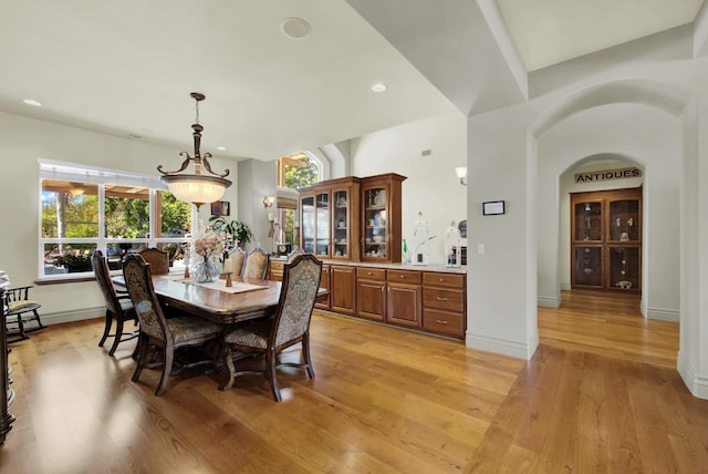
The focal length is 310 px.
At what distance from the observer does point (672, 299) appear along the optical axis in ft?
14.4

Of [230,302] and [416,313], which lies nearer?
[230,302]

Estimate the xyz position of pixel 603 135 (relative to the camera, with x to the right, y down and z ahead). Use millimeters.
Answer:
(3783, -1535, 4770)

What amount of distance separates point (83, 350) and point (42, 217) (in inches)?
87.6

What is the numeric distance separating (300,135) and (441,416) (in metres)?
4.04

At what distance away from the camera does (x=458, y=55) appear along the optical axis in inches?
87.6

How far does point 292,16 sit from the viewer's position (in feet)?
7.20

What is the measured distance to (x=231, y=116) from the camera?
4004 millimetres

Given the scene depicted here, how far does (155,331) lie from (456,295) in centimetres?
298

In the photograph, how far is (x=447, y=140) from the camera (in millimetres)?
6277

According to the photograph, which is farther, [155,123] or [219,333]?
[155,123]

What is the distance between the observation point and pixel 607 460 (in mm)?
1711

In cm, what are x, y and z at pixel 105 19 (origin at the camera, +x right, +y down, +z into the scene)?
(-175, -153, 222)

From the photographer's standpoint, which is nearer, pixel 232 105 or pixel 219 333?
pixel 219 333

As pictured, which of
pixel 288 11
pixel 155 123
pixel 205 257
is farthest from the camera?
pixel 155 123

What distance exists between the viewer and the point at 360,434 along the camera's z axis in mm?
1939

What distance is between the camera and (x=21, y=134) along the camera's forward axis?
400 cm

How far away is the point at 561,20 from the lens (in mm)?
2291

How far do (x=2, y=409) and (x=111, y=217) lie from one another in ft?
12.0

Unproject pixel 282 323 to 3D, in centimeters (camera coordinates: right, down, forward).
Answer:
(-56, 68, 245)

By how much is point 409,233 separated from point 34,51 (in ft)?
19.1

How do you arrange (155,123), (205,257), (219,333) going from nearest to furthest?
(219,333), (205,257), (155,123)

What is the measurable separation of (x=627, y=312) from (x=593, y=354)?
2.44 metres
